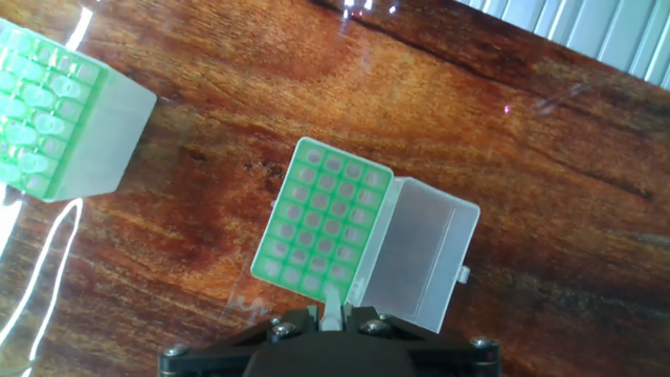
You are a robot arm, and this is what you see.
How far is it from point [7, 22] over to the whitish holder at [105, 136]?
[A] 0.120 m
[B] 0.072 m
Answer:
[A] 0.120 m
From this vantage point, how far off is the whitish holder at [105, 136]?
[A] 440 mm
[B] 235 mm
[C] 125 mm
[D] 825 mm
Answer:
[A] 440 mm
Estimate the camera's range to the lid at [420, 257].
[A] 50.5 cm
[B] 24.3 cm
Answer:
[A] 50.5 cm
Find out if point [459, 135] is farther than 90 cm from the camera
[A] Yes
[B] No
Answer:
[B] No
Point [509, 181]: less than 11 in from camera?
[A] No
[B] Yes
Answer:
[A] No
